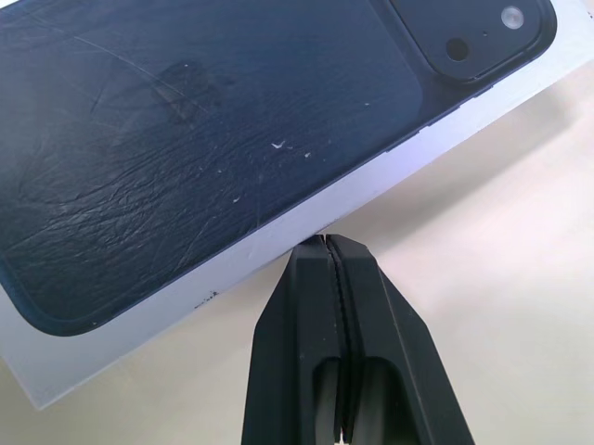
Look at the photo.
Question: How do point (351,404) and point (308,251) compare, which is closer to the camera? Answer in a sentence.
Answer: When point (351,404) and point (308,251) are compared by distance to the camera, the closer is point (351,404).

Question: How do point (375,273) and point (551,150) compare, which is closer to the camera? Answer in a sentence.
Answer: When point (375,273) and point (551,150) are compared by distance to the camera, the closer is point (375,273).

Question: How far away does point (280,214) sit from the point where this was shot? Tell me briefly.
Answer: The range from the camera to point (280,214) is 3.6 inches.

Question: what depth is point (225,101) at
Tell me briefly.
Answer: From the lens, point (225,101) is about 3.7 inches away.

